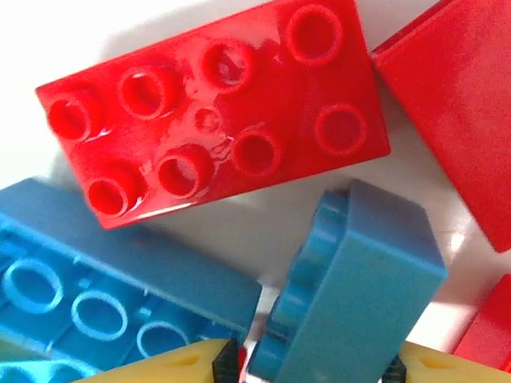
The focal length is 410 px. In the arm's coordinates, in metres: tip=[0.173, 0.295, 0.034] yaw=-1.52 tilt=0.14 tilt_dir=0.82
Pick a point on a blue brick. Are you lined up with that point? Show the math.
Blue brick: at (338, 307)
Going straight down, the gripper lands at: (310, 359)
Error right in the image ≈ 0.006 m
Error up in the image ≈ 0.022 m
Image right, in the arm's axes = (cos(yaw), sin(yaw)) = (cos(-1.52), sin(-1.52)) = (0.051, -0.999)
Image up, in the arm's axes = (-sin(yaw), cos(yaw)) = (0.999, 0.051)
Move = error right · image right + error up · image up = 0.006 · (0.051, -0.999) + 0.022 · (0.999, 0.051) = (0.022, -0.005) m
Goal = tip + move = (0.173, 0.295) + (0.022, -0.005) = (0.195, 0.290) m
Distance to move = √(0.022² + (-0.005)²) = 0.023 m
Lined up (within 0.02 m)? 0.023 ≥ 0.02, so no
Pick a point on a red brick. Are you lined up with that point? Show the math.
Red brick: at (213, 118)
Going straight down, the gripper lands at: (310, 359)
Error right in the image ≈ -0.019 m
Error up in the image ≈ 0.054 m
Image right, in the arm's axes = (cos(yaw), sin(yaw)) = (cos(-1.52), sin(-1.52)) = (0.051, -0.999)
Image up, in the arm's axes = (-sin(yaw), cos(yaw)) = (0.999, 0.051)
Move = error right · image right + error up · image up = -0.019 · (0.051, -0.999) + 0.054 · (0.999, 0.051) = (0.053, 0.022) m
Goal = tip + move = (0.173, 0.295) + (0.053, 0.022) = (0.226, 0.317) m
Distance to move = √(0.053² + 0.022²) = 0.057 m
Lined up (within 0.02 m)? 0.057 ≥ 0.02, so no
